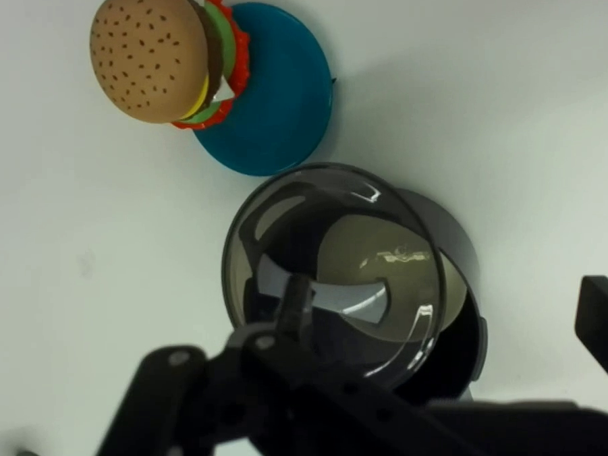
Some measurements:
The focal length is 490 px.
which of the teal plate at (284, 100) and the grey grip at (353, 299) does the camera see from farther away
teal plate

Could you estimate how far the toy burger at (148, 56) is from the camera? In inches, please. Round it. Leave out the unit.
10

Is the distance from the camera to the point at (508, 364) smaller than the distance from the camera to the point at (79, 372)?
yes

